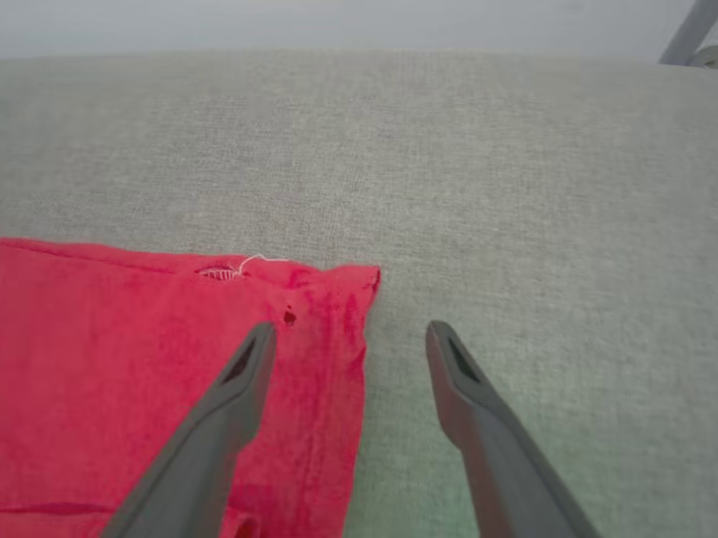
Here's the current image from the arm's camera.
Of the red garment at (x=50, y=359) and the surface at (x=188, y=167), which sits deeper in the scene? The surface at (x=188, y=167), I'd say.
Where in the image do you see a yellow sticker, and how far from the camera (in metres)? The camera can't see the yellow sticker from here.
Give me the depth of the surface at (x=40, y=512). I need it in metres. No need to be exact. The depth is 0.13 m.
